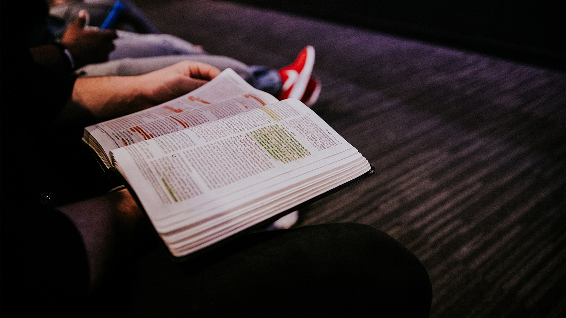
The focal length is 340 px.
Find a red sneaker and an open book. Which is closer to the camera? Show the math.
Red sneaker: pixel (297, 74), depth ≈ 73.1 cm
Open book: pixel (223, 159), depth ≈ 28.8 cm
Compare the depths: 28.8 < 73.1
Answer: open book
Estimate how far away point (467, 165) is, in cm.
64.4
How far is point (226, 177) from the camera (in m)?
0.273
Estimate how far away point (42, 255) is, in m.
0.243
